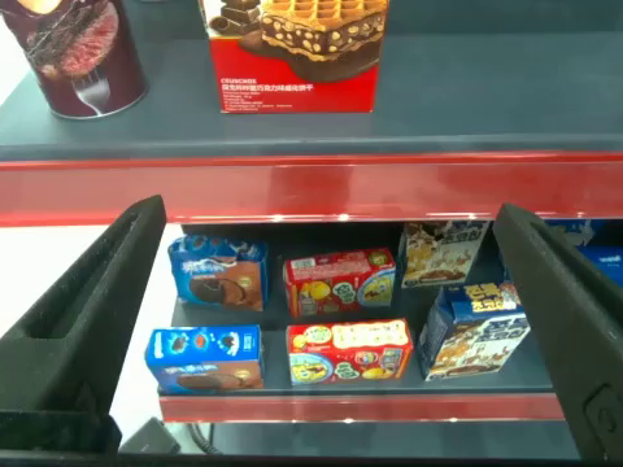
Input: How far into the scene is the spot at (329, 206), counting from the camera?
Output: It's roughly 258 mm from the lens.
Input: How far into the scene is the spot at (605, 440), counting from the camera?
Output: It's roughly 83 mm from the lens.
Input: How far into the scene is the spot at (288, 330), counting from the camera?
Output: It's roughly 530 mm from the lens.
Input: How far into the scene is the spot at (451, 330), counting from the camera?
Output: It's roughly 482 mm from the lens.
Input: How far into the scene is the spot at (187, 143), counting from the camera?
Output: It's roughly 247 mm from the lens.
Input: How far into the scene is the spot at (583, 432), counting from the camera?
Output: It's roughly 89 mm from the lens.
